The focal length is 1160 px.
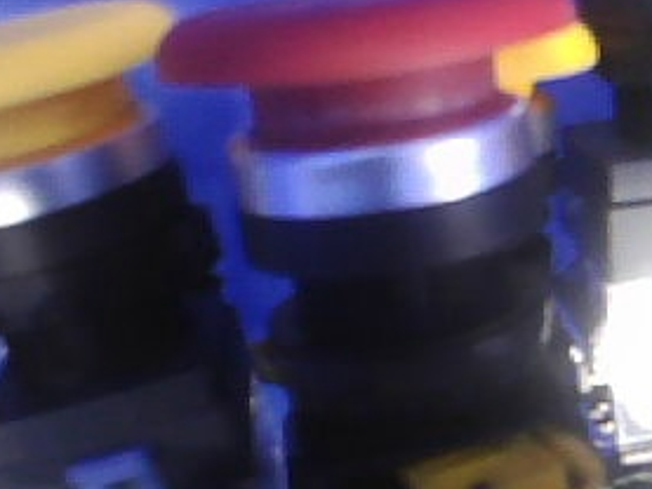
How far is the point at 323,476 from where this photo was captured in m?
0.11

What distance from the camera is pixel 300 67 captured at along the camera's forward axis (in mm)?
103

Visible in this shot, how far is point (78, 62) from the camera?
4.73 inches

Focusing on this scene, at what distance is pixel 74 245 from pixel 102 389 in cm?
1.5

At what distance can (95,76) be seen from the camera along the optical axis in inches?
4.80

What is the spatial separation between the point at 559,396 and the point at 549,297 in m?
0.01

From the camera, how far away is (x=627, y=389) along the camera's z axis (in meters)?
0.12

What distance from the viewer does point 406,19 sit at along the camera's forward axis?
0.10m

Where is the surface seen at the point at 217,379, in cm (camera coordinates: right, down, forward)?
(-1.1, 1.4, 12.5)

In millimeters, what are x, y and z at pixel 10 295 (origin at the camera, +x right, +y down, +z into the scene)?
(-32, 5, 125)

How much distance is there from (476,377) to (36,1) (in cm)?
8.2

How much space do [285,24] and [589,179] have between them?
42mm

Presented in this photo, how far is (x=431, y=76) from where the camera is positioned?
0.347 feet

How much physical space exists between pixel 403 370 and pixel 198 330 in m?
0.03

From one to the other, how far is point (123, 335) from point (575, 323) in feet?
0.16

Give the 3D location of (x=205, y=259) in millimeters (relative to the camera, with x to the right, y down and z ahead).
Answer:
(-13, 2, 134)

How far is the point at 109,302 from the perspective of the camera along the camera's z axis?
127 mm

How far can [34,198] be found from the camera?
0.12 m
